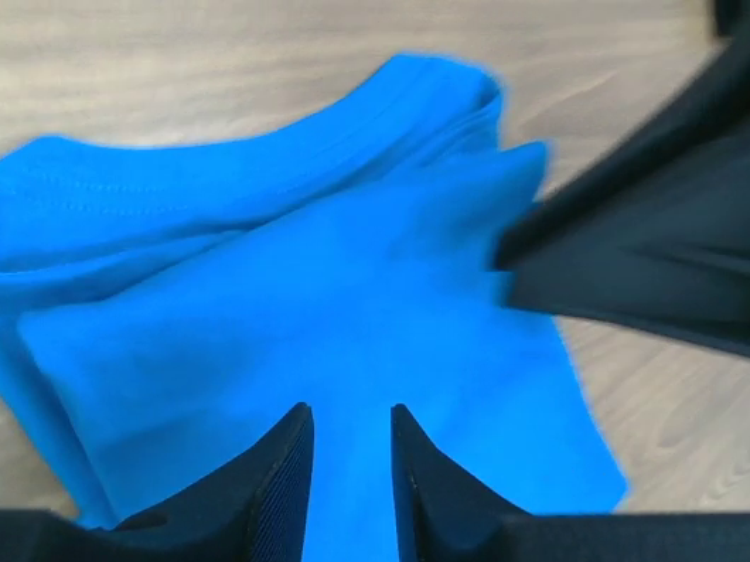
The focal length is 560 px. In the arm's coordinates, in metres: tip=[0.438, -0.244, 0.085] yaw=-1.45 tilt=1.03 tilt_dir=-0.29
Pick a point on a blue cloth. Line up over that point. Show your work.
Blue cloth: at (149, 300)
Where the gripper would land: (262, 394)
Offset right in the image ≈ -0.039 m
Offset up in the image ≈ 0.032 m
Image right, in the arm's axes = (cos(yaw), sin(yaw)) = (cos(-1.45), sin(-1.45)) = (0.121, -0.993)
Image up, in the arm's axes = (-sin(yaw), cos(yaw)) = (0.993, 0.121)
Move = offset right × image right + offset up × image up = -0.039 × (0.121, -0.993) + 0.032 × (0.993, 0.121) = (0.027, 0.043) m
Goal = tip + move = (0.438, -0.244) + (0.027, 0.043) = (0.465, -0.201) m
Length of the move = √(0.027² + 0.043²) = 0.051 m
Lined up already (within 0.02 m)? 0.051 ≥ 0.02, so no
